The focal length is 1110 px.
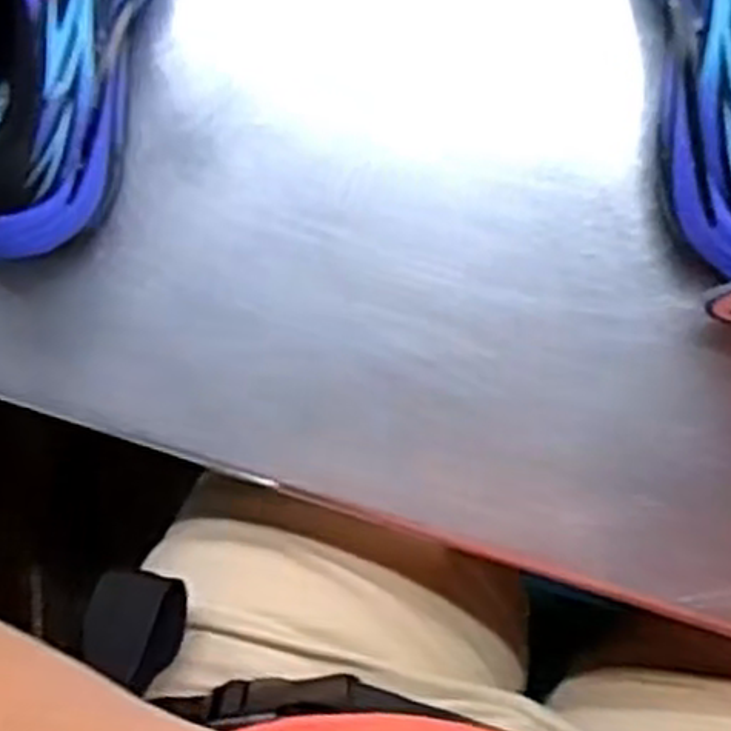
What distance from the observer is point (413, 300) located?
40.8 cm

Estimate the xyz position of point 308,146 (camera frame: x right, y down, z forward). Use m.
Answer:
(-0.022, -0.082, 0.415)

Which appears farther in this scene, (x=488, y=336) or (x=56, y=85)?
(x=488, y=336)

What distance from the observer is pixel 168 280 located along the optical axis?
0.413m

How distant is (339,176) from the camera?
414 mm

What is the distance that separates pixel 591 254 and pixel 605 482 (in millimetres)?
82

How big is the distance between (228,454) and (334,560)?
0.076 m

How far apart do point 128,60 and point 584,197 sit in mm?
176

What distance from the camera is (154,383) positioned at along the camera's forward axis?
41.1cm

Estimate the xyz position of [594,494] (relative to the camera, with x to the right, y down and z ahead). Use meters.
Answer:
(0.082, 0.046, 0.398)

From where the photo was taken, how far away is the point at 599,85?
421mm

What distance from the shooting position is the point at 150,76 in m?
0.417

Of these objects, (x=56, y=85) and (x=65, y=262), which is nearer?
(x=56, y=85)

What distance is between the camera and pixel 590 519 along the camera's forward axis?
1.307 ft

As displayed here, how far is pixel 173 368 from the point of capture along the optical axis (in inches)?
16.19

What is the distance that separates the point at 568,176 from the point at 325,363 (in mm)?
113

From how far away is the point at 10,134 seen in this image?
1.161 feet

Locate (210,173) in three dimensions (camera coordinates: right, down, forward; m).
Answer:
(-0.058, -0.072, 0.413)

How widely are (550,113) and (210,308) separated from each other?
0.147 m

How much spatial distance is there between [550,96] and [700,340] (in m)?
0.109
